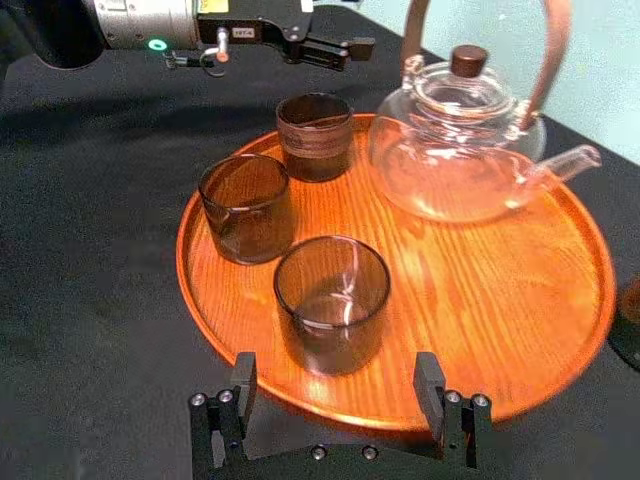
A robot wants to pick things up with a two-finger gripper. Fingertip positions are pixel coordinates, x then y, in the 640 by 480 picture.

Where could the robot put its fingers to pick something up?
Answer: [[262, 307], [404, 303]]

